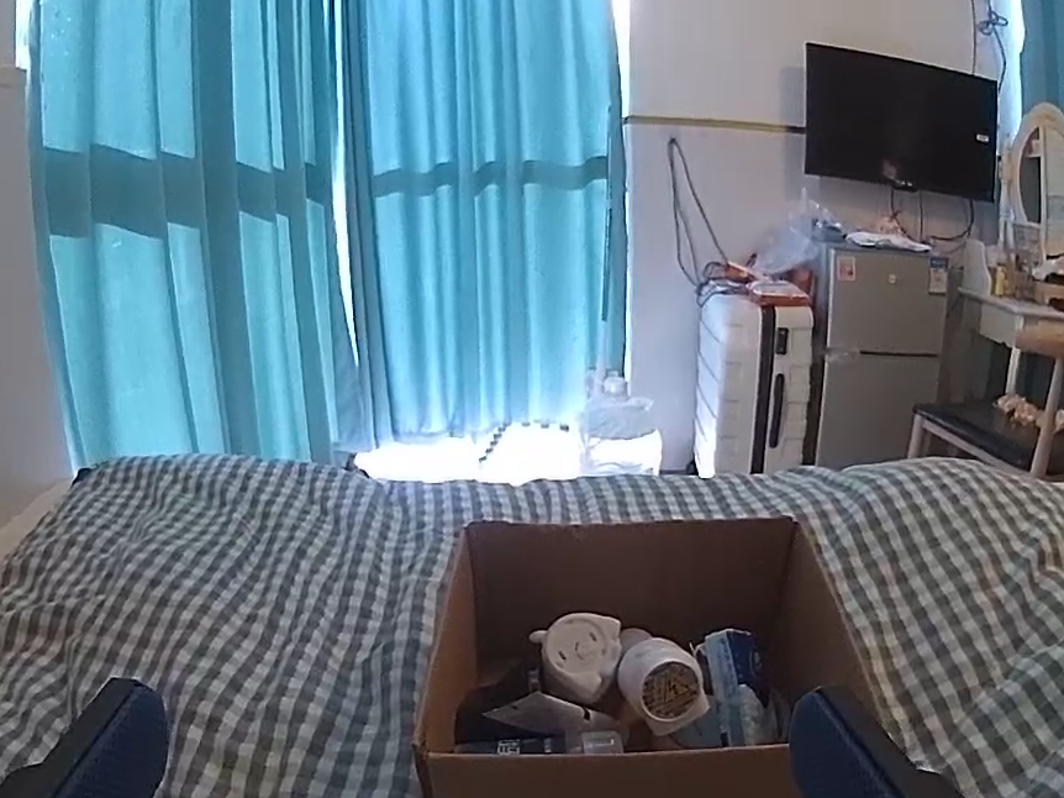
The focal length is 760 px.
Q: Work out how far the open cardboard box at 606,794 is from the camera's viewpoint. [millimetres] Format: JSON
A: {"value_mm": 314}
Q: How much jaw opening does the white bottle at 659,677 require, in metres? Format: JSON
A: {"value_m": 0.044}
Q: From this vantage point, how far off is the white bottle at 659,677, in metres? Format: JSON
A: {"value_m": 0.385}
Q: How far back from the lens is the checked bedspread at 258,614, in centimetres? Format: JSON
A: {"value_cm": 55.8}
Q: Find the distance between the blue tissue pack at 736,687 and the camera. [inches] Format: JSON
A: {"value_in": 15.4}
